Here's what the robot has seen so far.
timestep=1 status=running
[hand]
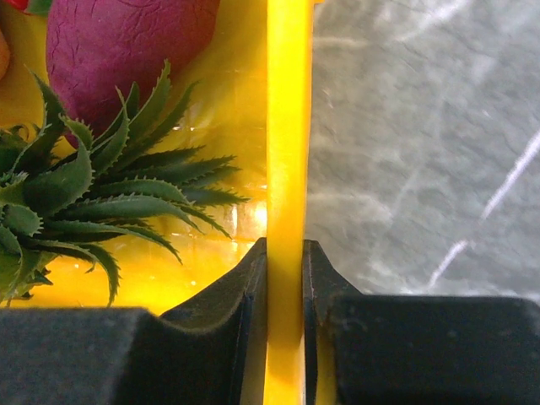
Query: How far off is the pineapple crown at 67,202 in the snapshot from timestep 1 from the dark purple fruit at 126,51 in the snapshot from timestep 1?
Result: 60 mm
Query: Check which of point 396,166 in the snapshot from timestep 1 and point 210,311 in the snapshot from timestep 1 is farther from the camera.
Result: Point 396,166 in the snapshot from timestep 1
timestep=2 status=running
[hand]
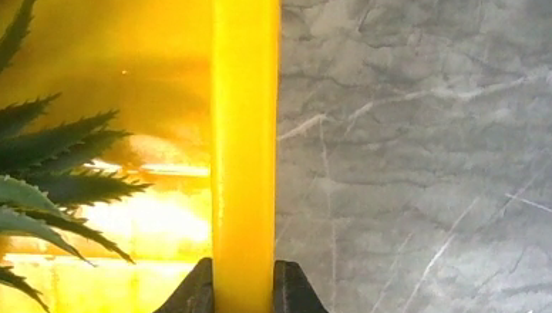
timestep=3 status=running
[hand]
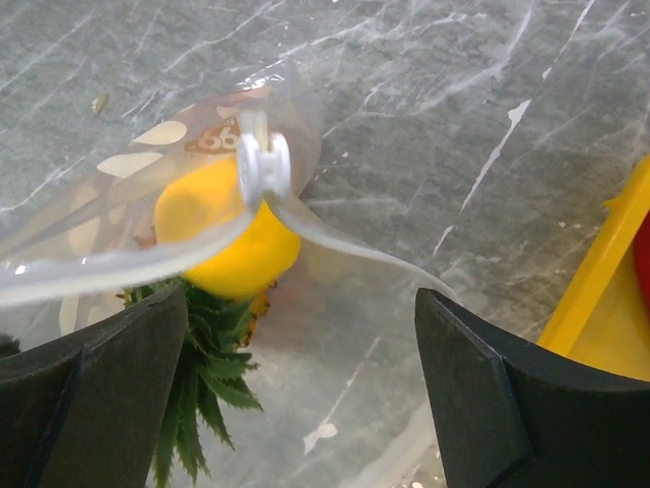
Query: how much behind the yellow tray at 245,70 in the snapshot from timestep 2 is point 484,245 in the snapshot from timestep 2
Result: 89 mm
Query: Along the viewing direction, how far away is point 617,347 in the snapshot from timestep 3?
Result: 322 mm
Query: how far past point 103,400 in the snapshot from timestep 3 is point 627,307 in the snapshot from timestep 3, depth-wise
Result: 231 mm
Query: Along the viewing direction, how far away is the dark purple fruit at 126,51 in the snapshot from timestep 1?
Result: 140 mm
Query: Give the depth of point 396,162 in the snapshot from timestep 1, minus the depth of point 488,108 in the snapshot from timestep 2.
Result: -27 mm
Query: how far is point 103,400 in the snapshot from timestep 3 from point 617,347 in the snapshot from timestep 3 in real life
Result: 350 mm
